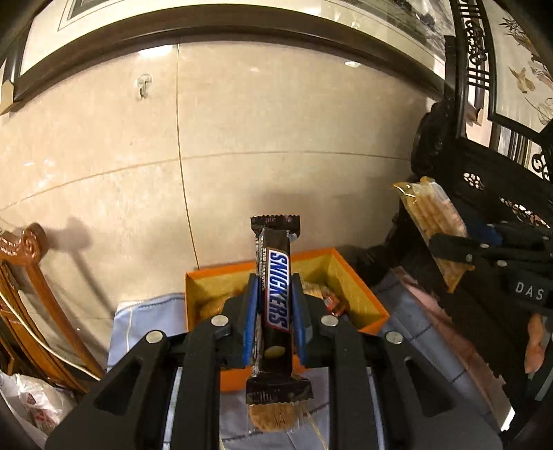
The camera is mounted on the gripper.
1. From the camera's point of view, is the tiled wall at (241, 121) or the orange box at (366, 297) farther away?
orange box
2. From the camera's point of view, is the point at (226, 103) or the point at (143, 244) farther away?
point at (143, 244)
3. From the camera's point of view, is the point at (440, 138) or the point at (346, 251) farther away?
point at (346, 251)
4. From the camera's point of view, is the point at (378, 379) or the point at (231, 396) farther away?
point at (231, 396)
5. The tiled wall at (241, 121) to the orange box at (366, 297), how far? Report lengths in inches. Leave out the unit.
15.2
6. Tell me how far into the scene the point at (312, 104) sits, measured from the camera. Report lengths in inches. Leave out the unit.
12.9
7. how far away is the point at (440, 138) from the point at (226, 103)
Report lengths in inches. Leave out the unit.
18.0
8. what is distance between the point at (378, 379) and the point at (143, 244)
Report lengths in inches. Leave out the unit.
16.9
